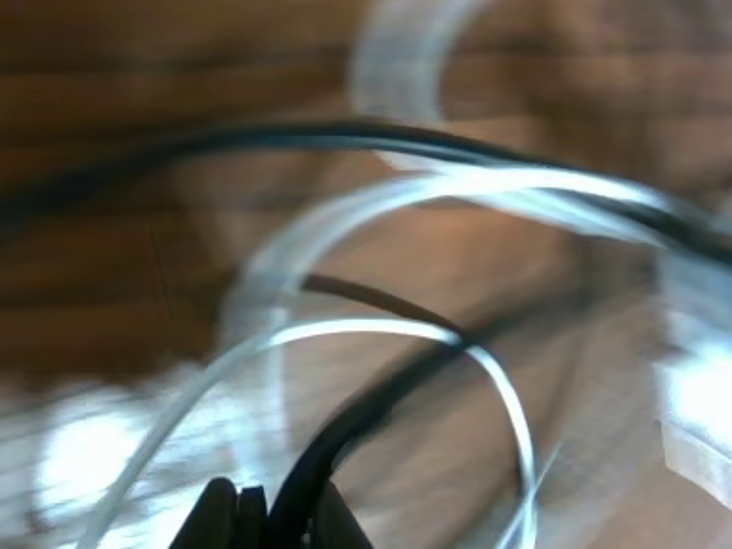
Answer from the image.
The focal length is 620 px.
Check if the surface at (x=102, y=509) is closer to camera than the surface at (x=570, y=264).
Yes.
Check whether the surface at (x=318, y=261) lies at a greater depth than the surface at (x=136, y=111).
Yes.
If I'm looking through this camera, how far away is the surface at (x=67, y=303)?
9.7 cm or so.
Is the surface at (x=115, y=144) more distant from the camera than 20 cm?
No.
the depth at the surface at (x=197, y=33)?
I'd estimate 9.8 cm.
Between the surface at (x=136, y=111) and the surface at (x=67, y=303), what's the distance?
Approximately 3.3 cm.
